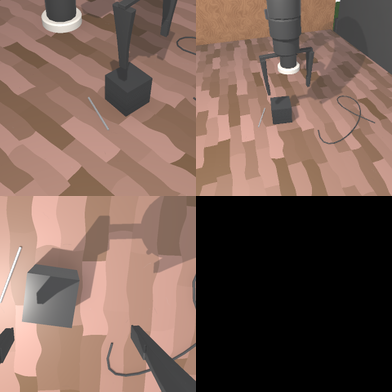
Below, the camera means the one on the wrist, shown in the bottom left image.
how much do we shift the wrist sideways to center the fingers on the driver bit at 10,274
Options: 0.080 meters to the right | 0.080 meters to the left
0.080 meters to the left
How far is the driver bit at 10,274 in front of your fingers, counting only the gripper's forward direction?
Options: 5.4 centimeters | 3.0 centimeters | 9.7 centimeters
9.7 centimeters
